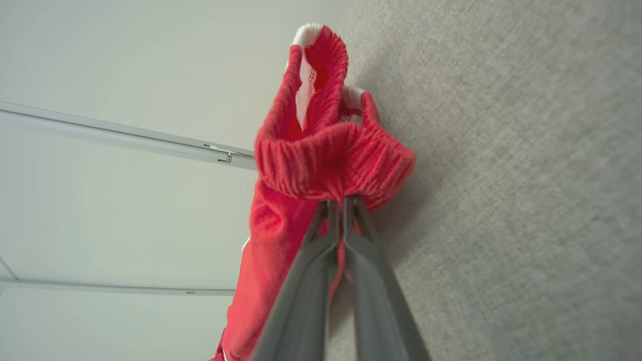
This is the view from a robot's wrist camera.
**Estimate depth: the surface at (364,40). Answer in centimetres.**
16.0

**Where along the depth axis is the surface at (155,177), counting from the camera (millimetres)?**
781

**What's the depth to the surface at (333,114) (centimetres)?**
12.0

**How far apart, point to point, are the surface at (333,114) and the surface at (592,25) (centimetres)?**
8.4

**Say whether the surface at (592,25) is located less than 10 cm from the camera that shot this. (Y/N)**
Y

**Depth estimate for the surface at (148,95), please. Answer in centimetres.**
62.2

